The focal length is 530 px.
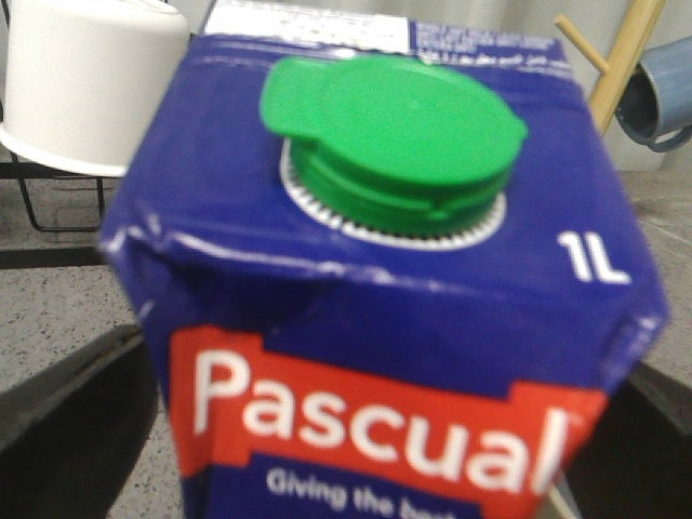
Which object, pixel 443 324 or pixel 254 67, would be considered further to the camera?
pixel 254 67

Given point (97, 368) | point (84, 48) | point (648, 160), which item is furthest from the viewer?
point (648, 160)

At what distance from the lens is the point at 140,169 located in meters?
0.063

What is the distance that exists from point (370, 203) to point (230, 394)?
2.8 centimetres

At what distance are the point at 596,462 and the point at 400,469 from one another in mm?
37

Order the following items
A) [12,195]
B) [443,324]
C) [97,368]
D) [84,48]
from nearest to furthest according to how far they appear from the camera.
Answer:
[443,324]
[97,368]
[84,48]
[12,195]

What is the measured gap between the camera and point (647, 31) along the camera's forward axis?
398mm

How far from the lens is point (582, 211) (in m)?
0.061

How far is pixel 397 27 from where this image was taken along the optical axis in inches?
3.48

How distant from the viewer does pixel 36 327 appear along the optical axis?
0.975ft

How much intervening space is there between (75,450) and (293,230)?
0.046 m

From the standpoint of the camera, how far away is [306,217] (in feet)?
0.190

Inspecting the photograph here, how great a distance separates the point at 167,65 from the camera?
11.42 inches

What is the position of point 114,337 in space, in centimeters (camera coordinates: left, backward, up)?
(3.8, -8.7, -1.7)

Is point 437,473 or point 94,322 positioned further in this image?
point 94,322

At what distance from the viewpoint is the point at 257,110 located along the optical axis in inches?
2.78

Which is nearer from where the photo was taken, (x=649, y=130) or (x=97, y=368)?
(x=97, y=368)

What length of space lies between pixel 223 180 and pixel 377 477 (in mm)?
40

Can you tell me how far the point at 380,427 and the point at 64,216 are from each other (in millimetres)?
389

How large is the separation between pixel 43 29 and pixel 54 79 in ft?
0.077

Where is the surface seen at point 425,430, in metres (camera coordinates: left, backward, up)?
(-0.009, -0.061, -0.022)

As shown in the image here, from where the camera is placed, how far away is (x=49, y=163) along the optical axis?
0.899ft

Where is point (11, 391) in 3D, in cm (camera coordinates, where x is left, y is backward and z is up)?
(4.5, -7.1, -2.1)
